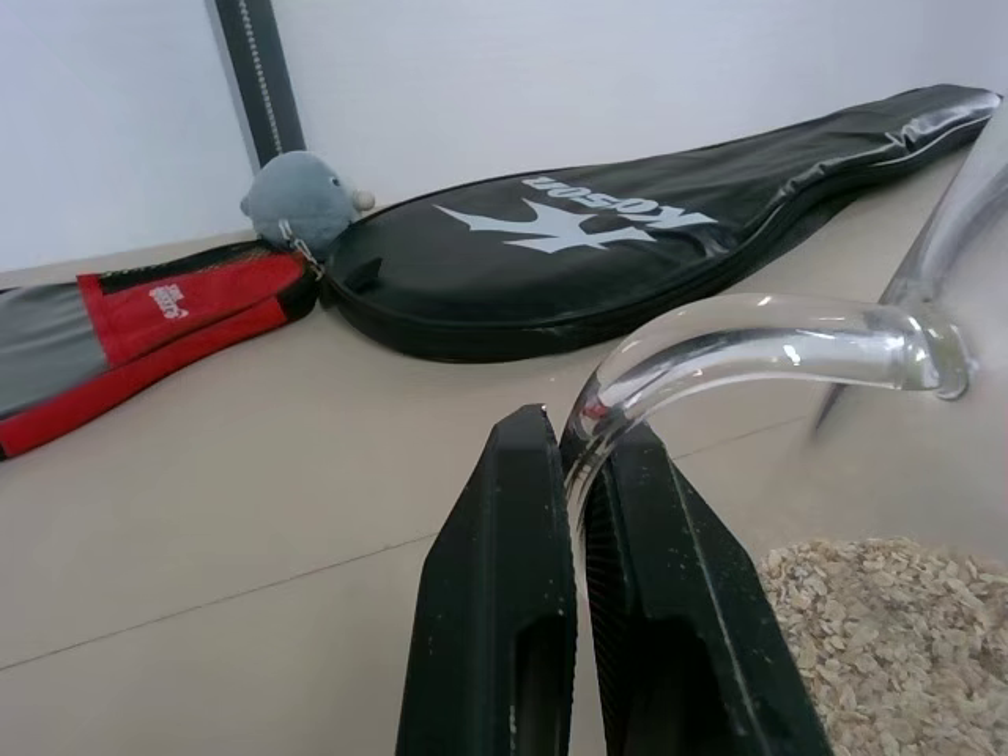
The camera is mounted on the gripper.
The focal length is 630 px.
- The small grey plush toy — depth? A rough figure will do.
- Roughly 40 cm.
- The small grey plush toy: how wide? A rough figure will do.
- Roughly 7 cm.
